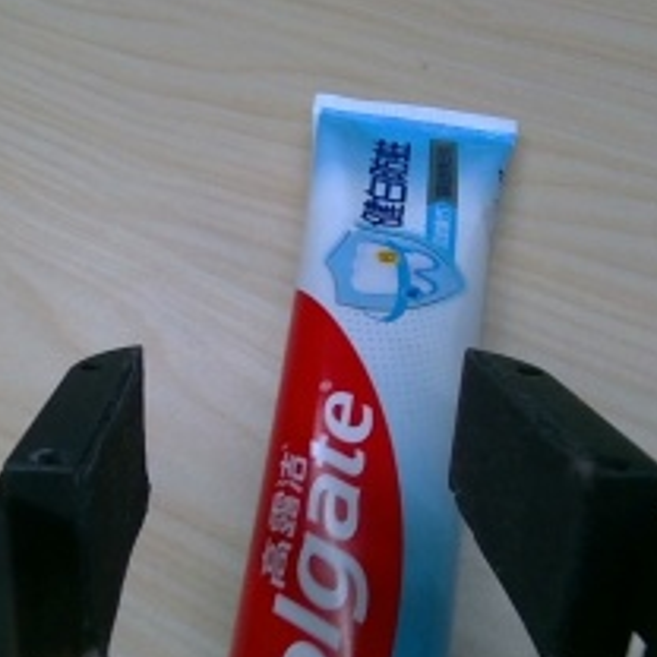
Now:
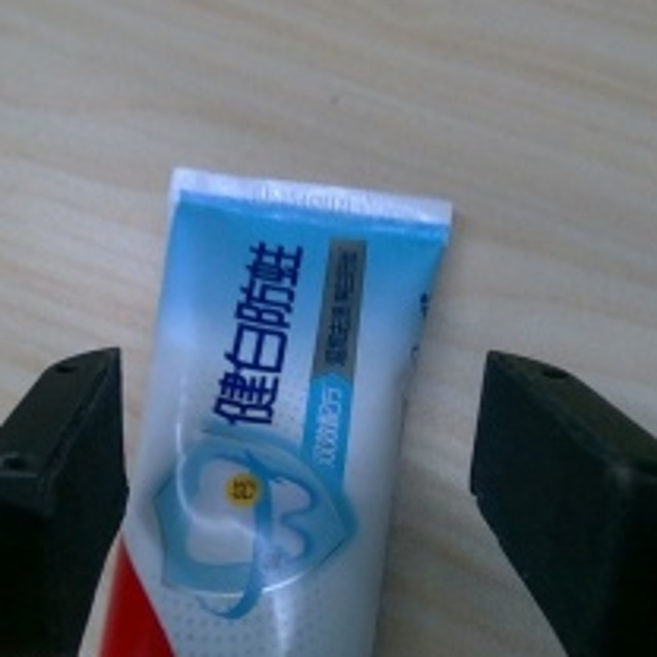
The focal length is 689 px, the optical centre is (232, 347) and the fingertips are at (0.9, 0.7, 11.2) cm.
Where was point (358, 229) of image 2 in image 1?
[451, 134]
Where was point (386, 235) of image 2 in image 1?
[472, 138]
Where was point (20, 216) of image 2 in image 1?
[194, 136]
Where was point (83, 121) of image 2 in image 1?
[238, 77]
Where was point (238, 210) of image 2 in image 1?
[366, 119]
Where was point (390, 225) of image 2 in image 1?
[474, 132]
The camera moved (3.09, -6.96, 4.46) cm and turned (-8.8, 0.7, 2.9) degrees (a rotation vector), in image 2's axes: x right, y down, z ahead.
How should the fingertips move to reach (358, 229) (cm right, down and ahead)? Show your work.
Same point in image 1: (451, 134)
Lens distortion: small
Corrected for the turn = (451, 134) rotated by (8.8, -0.7, -2.9) degrees = (441, 1)
Shift in y = 1 - 229 = -228 px
Pixels from centre = 1 - 347 = -346 px
Depth = (focal length · move down - pixels from centre · move ahead) / shift = (689 · (-6.96) - (-346) · 4.46) / (-228) = (-4795.44 - (-1543.16)) / (-228) = -3252.28 / (-228) = 14.3 cm
Right of the camera = (x - centre x) · depth / focal length = (358 - 232) · 14.3 / 689 = 2.6 cm
Down from the camera = (y - centre y) · depth / focal length = (229 - 347) · 14.3 / 689 = -2.4 cm
From the fingertips = (right, down, depth) - fingertips = (2.6, -2.4, 14.3) - (0.9, 0.7, 11.2) = (1.7, -3.1, 3.1) cm
Between the fingers? no
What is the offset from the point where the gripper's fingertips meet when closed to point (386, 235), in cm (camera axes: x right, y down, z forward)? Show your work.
Same point in image 1: (472, 138)
Lens distortion: small
Corrected for the turn = (472, 138) rotated by (8.8, -0.7, -2.9) degrees = (463, 4)
Shift in y = 4 - 235 = -231 px
Pixels from centre = 4 - 347 = -343 px
Depth = (focal length · move down - pixels from centre · move ahead) / shift = (689 · (-6.96) - (-343) · 4.46) / (-231) = (-4795.44 - (-1529.78)) / (-231) = -3265.66 / (-231) = 14.1 cm
Right of the camera = (x - centre x) · depth / focal length = (386 - 232) · 14.1 / 689 = 3.2 cm
Down from the camera = (y - centre y) · depth / focal length = (235 - 347) · 14.1 / 689 = -2.3 cm
From the fingertips = (right, down, depth) - fingertips = (3.2, -2.3, 14.1) - (0.9, 0.7, 11.2) = (2.3, -3.0, 2.9) cm
Between the fingers? no
